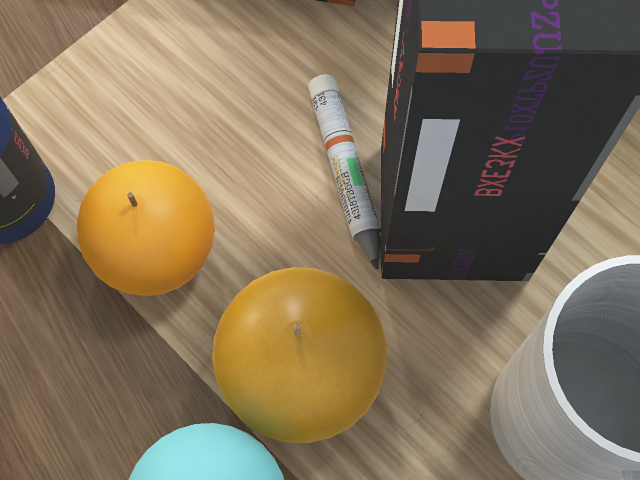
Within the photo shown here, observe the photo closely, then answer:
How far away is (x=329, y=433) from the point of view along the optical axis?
15.36 inches

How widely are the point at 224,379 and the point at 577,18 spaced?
0.202m

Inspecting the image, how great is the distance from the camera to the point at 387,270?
44.3 cm

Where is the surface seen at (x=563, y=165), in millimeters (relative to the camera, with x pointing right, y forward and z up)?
(84, 332, 26)

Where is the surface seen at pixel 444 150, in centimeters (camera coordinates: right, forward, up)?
(4.2, 32.3, 3.0)

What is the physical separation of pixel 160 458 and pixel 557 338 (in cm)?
18.4

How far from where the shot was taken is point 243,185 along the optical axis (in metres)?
0.472

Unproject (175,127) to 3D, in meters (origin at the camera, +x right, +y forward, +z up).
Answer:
(-0.073, 0.484, 0.057)

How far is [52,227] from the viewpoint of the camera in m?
0.466

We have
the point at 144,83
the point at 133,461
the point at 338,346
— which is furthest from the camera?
the point at 144,83

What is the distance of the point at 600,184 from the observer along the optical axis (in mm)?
471

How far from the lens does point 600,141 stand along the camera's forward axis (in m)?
0.314

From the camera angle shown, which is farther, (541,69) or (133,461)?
(133,461)

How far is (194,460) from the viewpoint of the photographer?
364mm

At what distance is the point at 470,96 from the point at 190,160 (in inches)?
8.63

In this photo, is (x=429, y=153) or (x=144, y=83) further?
(x=144, y=83)

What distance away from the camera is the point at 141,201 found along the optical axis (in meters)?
0.408

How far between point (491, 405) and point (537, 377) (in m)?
0.098

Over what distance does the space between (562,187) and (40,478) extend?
25.8 centimetres

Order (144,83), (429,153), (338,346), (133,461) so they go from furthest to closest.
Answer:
(144,83)
(133,461)
(338,346)
(429,153)

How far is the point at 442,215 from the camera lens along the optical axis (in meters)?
0.378

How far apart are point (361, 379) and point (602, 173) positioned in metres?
0.177
